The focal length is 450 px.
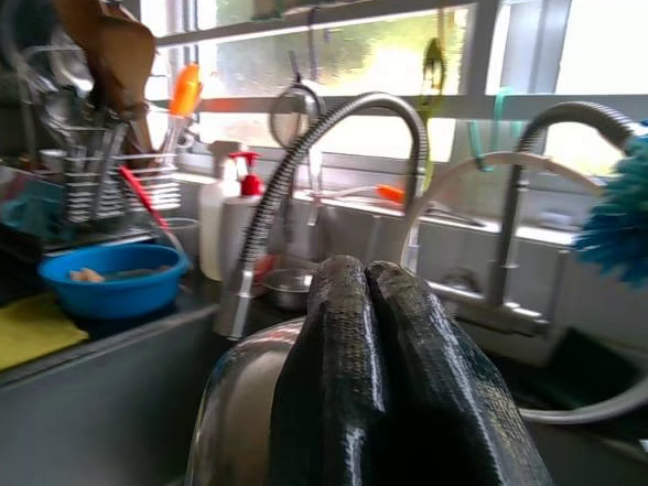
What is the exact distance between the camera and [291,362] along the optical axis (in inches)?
2.58

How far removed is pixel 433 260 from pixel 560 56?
0.23 m

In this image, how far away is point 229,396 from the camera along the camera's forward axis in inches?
4.17

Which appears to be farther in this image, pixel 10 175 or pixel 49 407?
pixel 10 175

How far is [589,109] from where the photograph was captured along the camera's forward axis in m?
0.30

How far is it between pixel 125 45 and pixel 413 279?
58.9 centimetres

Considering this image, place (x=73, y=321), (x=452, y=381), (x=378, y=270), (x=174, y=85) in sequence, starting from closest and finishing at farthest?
(x=452, y=381)
(x=378, y=270)
(x=73, y=321)
(x=174, y=85)

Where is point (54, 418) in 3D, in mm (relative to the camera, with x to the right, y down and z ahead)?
(-266, 173, 430)

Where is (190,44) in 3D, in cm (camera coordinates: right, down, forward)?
(-21.7, -32.1, 70.9)

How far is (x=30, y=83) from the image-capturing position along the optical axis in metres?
0.59

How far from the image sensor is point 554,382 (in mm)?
399

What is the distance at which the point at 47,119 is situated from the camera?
56.6 centimetres

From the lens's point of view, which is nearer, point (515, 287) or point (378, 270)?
point (378, 270)

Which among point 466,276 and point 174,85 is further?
point 174,85

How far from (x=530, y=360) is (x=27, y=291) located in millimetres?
598

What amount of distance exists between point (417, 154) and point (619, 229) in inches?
9.50

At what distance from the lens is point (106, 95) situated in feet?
1.91

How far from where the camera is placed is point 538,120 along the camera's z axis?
0.35 metres

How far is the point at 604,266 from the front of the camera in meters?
0.23

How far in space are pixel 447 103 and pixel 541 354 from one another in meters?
0.27

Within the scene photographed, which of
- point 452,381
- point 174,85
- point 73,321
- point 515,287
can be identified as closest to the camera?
point 452,381

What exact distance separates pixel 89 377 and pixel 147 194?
302mm

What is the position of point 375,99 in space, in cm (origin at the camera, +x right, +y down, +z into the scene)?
(4.4, -12.4, 38.3)
